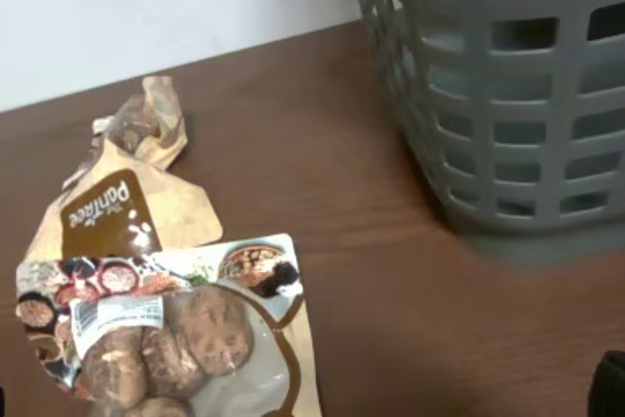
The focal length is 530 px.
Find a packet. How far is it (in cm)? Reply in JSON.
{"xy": [170, 331], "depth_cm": 25.8}
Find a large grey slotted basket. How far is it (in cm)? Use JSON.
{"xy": [567, 20], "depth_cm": 17.3}
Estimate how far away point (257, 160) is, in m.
0.435
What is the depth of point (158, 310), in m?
0.263
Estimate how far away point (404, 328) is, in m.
0.280
